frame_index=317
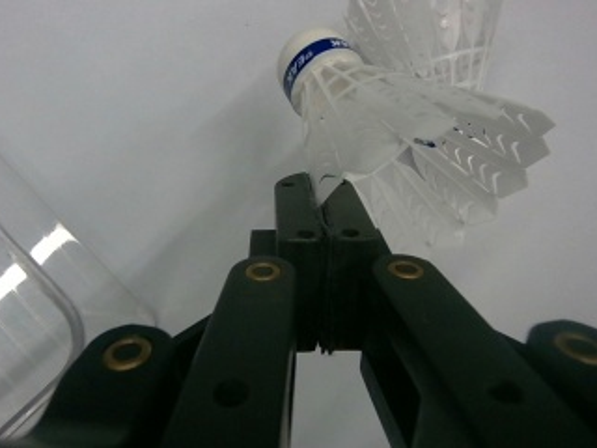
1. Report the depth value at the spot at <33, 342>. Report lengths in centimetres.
approximately 14.4 cm
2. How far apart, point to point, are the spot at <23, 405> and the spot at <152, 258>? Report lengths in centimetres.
approximately 6.8 cm
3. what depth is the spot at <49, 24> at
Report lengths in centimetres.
approximately 17.2 cm
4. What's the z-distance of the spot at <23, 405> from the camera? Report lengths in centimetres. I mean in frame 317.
approximately 13.9 cm
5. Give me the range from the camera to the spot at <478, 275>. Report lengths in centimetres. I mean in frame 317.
approximately 17.3 cm
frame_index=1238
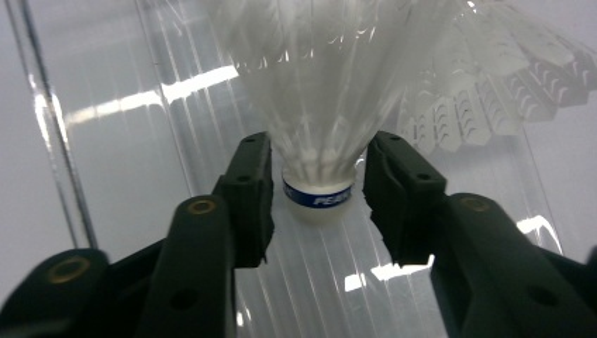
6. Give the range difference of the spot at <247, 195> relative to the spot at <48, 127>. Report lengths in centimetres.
approximately -5.7 cm
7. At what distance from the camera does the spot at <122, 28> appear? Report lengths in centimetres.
approximately 13.7 cm
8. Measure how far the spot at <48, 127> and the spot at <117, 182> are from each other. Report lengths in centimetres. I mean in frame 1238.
approximately 3.9 cm
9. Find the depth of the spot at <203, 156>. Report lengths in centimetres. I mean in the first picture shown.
approximately 16.9 cm
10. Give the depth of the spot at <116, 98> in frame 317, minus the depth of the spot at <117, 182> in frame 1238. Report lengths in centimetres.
3.6 cm
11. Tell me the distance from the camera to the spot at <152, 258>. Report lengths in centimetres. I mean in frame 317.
approximately 15.7 cm
